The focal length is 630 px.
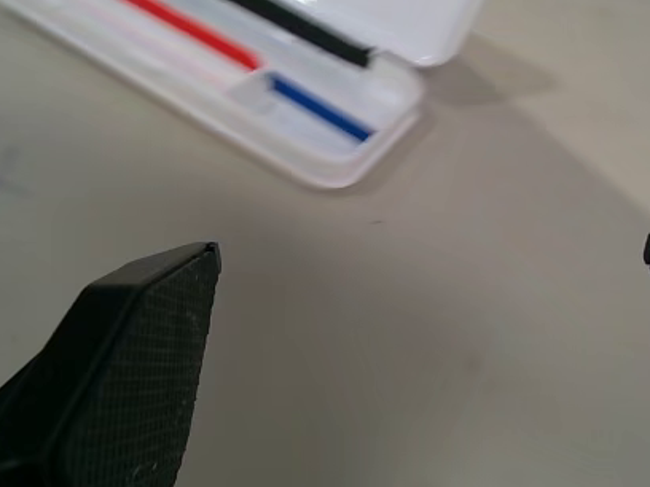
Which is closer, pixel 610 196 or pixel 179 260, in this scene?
pixel 179 260

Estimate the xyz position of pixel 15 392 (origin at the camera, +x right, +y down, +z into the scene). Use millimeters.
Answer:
(-30, 14, 65)

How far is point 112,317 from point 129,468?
16 millimetres

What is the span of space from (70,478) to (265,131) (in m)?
0.21

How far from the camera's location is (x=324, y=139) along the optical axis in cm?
27.8

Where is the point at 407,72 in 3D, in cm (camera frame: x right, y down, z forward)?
(4.0, -8.4, 30.1)

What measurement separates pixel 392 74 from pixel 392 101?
14 millimetres

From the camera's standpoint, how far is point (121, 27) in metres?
0.29

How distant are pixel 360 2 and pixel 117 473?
27.2cm

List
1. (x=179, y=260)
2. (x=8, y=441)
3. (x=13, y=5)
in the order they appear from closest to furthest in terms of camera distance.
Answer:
(x=8, y=441) < (x=179, y=260) < (x=13, y=5)

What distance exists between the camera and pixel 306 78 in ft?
0.99

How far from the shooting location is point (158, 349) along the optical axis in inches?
3.12

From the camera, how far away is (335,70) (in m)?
0.31

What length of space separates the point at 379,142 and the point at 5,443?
228 mm

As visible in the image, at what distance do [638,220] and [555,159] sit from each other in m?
0.05

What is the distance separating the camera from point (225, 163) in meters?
0.26

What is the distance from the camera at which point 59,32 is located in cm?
28.2

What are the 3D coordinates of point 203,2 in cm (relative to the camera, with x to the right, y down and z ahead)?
(-6.2, -12.5, 32.4)

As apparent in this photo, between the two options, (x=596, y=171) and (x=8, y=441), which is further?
(x=596, y=171)

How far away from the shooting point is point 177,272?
87 millimetres

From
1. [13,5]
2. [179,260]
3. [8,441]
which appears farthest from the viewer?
[13,5]

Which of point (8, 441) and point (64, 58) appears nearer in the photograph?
point (8, 441)

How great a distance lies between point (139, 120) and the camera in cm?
27.2
